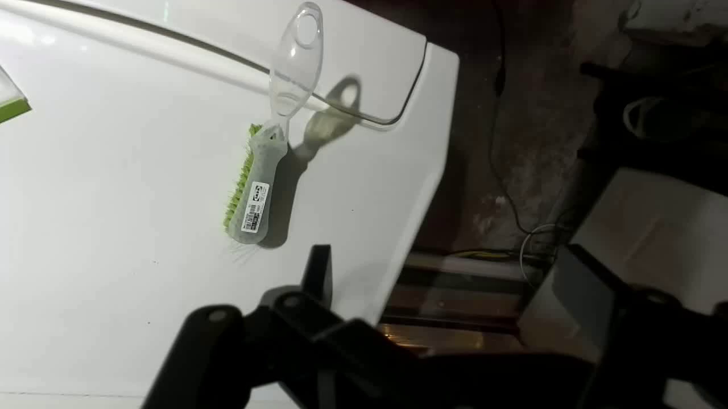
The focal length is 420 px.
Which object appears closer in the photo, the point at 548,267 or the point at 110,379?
the point at 110,379

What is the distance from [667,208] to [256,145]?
1457 mm

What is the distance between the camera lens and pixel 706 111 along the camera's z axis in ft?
4.461

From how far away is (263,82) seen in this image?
1.493 ft

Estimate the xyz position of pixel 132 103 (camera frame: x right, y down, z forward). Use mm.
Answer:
(-237, -105, 421)

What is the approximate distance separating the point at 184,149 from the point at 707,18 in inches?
64.21

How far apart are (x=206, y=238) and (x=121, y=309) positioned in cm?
14.1

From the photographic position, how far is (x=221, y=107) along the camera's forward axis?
44.8 centimetres

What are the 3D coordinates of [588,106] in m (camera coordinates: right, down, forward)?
(0.871, -0.398, 1.643)

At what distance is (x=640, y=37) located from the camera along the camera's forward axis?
60.59 inches

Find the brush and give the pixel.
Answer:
(253, 187)

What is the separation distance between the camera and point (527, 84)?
61.02 inches

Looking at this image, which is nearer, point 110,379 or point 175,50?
point 175,50

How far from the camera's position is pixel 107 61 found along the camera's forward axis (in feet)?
1.316

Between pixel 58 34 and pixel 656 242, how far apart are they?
1637mm

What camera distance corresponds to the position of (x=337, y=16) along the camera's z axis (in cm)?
49.4

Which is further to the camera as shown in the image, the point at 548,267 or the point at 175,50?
the point at 548,267

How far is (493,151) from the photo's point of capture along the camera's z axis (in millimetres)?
1617
